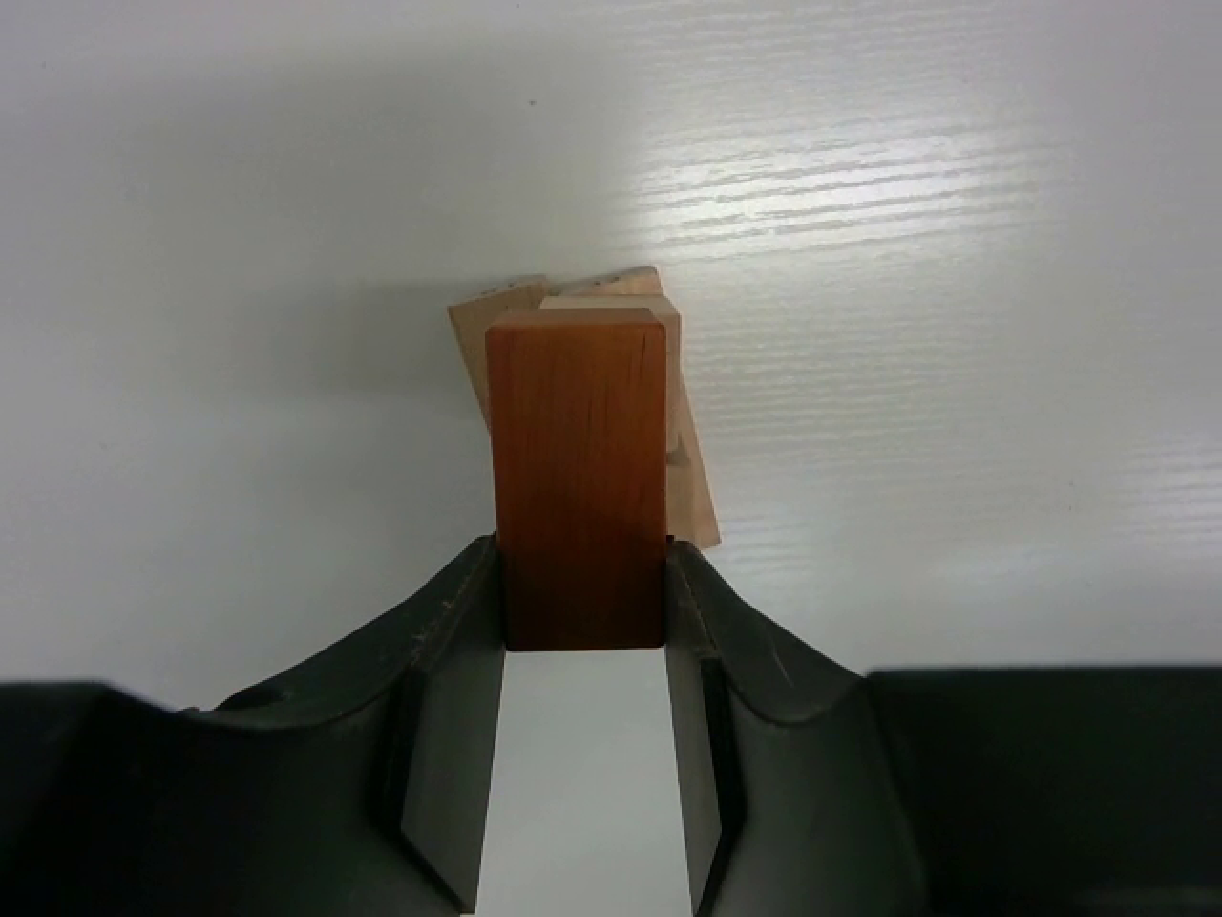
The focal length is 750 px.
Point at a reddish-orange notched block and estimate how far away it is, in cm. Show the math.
Position in the image: (575, 377)
Opposite edges: (576, 312), (576, 648)
Span in the image = 648 − 312 = 336 px
Actual span ≈ 6.1 cm
Depth = focal length × actual span / span in the image = 750 × 6.1 / 336 = 13.6 cm
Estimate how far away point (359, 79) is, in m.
0.174
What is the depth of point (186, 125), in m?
0.176
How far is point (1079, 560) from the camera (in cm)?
22.4
